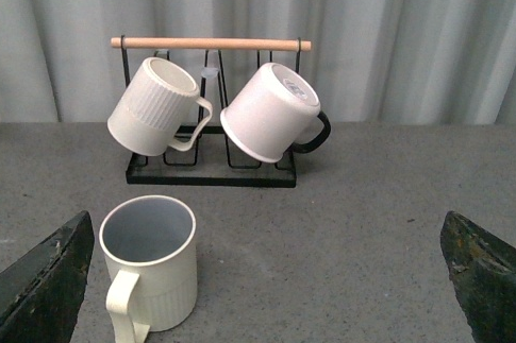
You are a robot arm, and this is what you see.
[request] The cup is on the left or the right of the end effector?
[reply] Left.
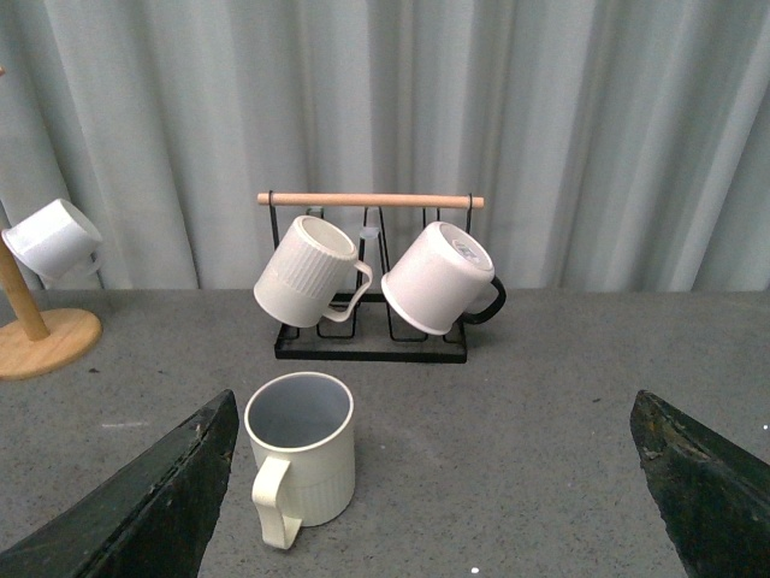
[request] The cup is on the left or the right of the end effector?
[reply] Left.
